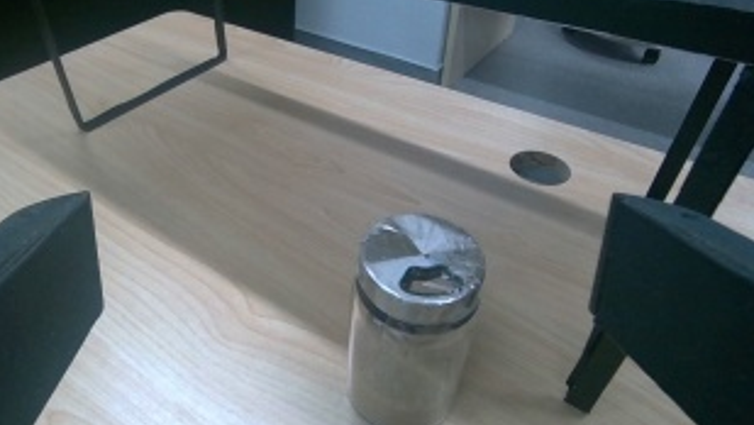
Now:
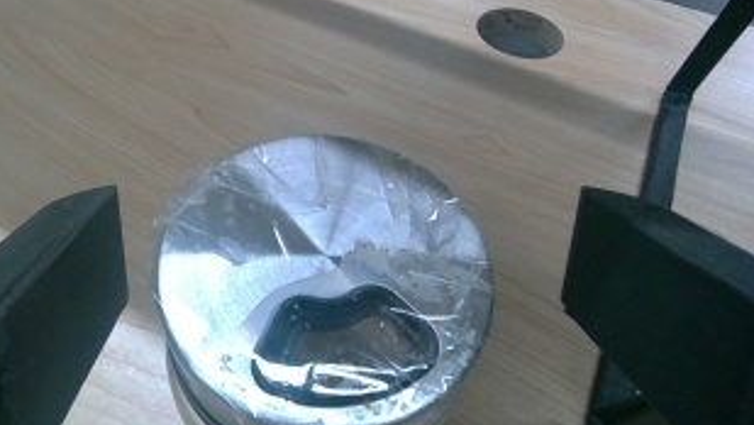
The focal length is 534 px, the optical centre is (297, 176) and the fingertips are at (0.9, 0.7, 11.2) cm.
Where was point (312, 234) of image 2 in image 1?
[418, 246]
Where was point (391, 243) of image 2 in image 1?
[446, 250]
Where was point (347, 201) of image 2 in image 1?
[430, 237]
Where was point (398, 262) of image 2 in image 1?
[449, 257]
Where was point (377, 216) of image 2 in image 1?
[441, 242]
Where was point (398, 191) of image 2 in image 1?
[449, 234]
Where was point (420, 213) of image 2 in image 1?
[458, 241]
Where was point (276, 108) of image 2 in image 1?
[376, 211]
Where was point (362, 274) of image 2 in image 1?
[436, 260]
